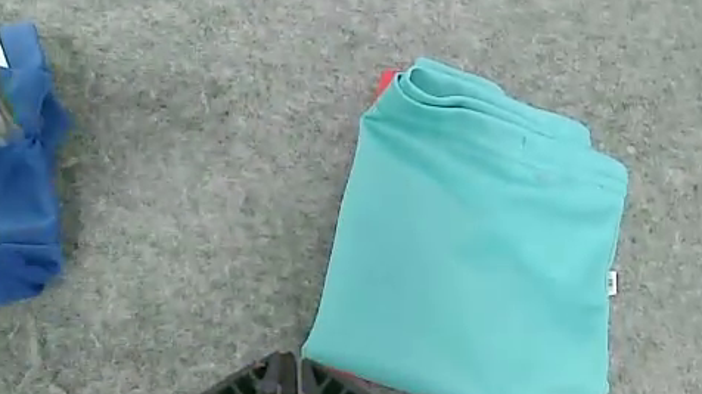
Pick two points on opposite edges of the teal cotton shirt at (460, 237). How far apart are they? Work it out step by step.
True span ≈ 13.4 cm
Opposite edges: (341, 207), (607, 274)
Span in the image = √((607 − 341)² + (274 − 207)²) = 274 px
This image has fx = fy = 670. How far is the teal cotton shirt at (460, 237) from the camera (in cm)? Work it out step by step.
Distance = focal length × true span / span in the image = 670 × 13.4 / 274 = 32.8 cm
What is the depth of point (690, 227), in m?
0.411
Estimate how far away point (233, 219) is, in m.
0.333
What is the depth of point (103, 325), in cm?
30.4
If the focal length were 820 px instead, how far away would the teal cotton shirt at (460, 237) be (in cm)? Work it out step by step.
Distance = focal length × true span / span in the image = 820 × 13.4 / 274 = 40.1 cm
